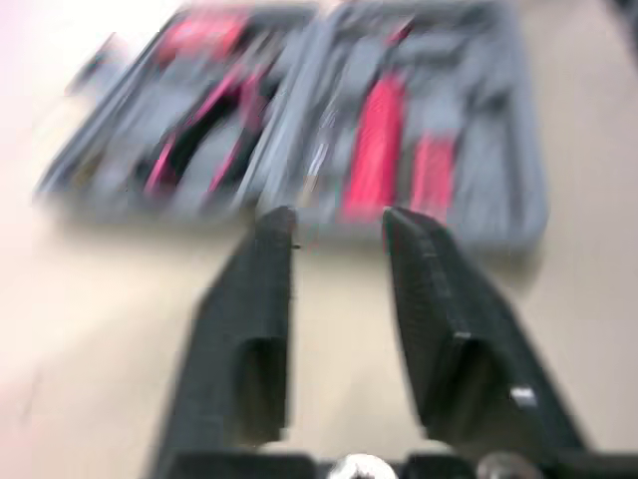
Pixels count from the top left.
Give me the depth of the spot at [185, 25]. Roughly 29.4cm.
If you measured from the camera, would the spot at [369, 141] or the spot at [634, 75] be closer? The spot at [369, 141].
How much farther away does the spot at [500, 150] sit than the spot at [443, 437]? Roughly 12.5cm.
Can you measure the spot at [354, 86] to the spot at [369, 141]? Roughly 5.5cm.
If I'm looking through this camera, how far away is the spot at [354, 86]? Roughly 23.4cm.
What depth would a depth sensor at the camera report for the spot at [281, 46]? Roughly 26.5cm.
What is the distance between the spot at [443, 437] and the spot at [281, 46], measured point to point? Roughly 26.2cm.
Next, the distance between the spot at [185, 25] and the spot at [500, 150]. Roughly 24.7cm.
